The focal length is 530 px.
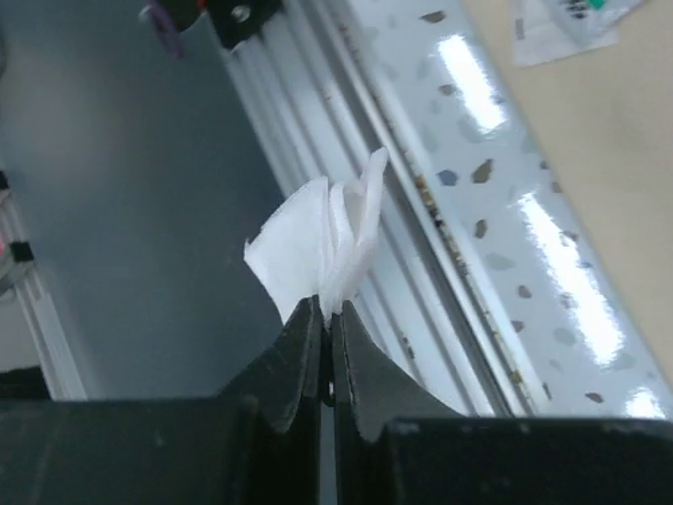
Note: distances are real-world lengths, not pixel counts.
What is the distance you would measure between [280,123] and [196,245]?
0.156 metres

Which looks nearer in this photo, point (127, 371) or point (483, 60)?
point (483, 60)

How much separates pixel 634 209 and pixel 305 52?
0.885ft

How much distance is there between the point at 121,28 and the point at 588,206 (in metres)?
0.488

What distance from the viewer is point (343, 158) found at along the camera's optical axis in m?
0.418

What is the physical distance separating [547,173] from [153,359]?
451 millimetres

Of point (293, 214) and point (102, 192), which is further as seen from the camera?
point (102, 192)

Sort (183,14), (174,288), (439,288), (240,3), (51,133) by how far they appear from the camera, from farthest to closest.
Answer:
1. (51,133)
2. (174,288)
3. (183,14)
4. (240,3)
5. (439,288)

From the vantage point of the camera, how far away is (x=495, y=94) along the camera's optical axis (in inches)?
13.69

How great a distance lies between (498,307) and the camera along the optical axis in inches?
14.39

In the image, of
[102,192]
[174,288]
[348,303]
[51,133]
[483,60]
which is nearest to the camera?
[348,303]

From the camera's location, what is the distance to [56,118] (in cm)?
63.0

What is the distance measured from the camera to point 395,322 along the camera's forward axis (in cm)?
41.0

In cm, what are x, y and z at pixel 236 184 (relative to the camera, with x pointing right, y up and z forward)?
(-9.2, 6.3, 48.2)

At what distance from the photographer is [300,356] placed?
98 millimetres

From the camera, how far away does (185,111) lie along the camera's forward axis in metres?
0.507

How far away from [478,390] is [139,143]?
41.2 cm

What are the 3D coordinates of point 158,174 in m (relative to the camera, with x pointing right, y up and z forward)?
(-0.184, 0.080, 0.539)

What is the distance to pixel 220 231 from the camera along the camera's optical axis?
1.641 feet

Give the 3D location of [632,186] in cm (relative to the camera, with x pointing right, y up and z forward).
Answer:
(17.4, 3.9, 30.8)

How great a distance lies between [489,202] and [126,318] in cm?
43.4

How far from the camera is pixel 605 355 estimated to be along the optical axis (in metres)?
0.331
